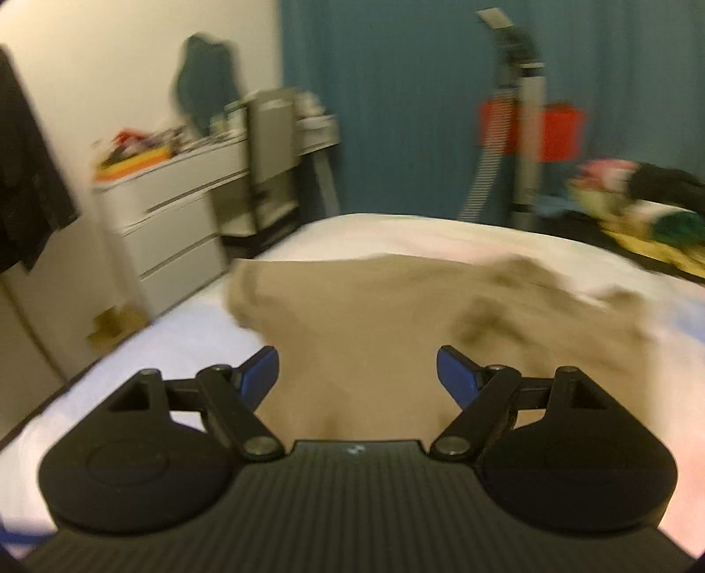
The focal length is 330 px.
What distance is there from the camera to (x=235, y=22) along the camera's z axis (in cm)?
130.5

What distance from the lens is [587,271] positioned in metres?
0.325

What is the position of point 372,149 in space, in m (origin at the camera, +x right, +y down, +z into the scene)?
(0.066, -0.653, 1.534)

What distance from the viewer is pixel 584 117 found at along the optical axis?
95.2cm

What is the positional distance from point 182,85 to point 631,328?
179.4 centimetres

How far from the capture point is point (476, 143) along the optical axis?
1.251 m

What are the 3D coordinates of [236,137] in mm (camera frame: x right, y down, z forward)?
(-481, -567, 1143)

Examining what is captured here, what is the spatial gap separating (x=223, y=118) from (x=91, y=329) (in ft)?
3.880

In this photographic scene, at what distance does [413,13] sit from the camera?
1.061 meters

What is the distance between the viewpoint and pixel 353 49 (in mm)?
1292

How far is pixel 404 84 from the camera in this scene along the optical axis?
1275mm

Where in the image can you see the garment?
(365,317)

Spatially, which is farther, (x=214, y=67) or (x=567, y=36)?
(x=214, y=67)

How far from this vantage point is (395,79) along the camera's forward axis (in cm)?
128.4

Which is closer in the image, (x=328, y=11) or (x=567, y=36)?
(x=567, y=36)

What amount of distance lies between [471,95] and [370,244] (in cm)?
111.5

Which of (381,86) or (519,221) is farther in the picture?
(381,86)

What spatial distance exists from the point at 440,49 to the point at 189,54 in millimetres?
1194
